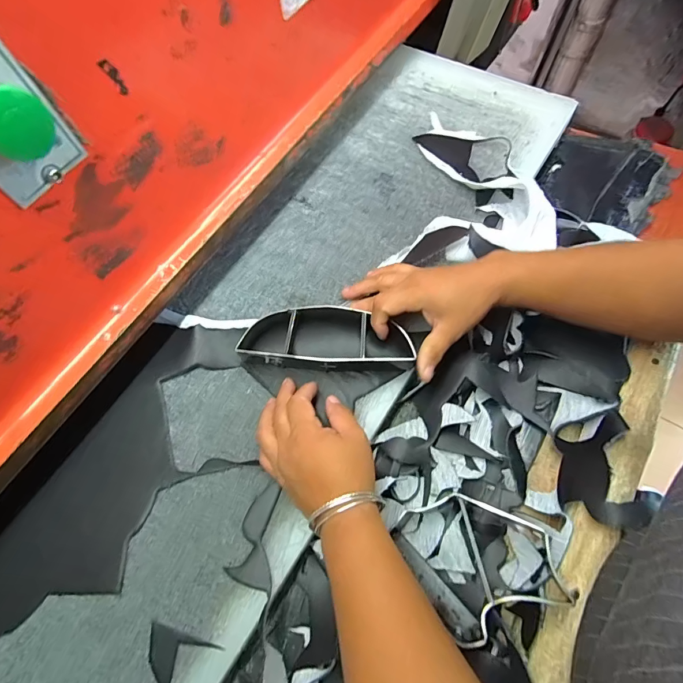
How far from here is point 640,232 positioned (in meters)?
0.483

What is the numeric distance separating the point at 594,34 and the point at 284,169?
1682 millimetres

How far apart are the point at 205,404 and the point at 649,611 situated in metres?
0.373

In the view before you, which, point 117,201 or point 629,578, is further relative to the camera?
point 117,201

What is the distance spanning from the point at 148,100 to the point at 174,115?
0.028 m

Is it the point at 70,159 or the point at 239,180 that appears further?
the point at 239,180

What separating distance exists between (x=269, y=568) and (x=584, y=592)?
0.259 m

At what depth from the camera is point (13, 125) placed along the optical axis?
0.747 feet

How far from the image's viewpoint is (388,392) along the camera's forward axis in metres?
0.404

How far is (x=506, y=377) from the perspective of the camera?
416mm

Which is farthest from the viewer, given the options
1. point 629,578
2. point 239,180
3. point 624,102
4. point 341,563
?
point 624,102

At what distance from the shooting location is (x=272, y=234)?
498mm

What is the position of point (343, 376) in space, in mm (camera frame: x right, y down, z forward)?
(2, 37, 417)

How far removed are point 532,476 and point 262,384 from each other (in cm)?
28.9

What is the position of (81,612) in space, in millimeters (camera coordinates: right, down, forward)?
(-225, 235, 340)

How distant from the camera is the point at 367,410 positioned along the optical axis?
1.319 feet

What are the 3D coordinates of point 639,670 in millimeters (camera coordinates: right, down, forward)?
(129, 142, 167)

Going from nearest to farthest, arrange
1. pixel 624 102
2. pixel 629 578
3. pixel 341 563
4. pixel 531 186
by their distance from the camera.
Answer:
pixel 629 578 < pixel 341 563 < pixel 531 186 < pixel 624 102

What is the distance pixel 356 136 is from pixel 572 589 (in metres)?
0.584

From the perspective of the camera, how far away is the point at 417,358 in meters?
0.384

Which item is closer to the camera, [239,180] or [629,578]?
[629,578]

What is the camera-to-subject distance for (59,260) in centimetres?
31.2

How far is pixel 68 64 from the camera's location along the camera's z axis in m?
0.255
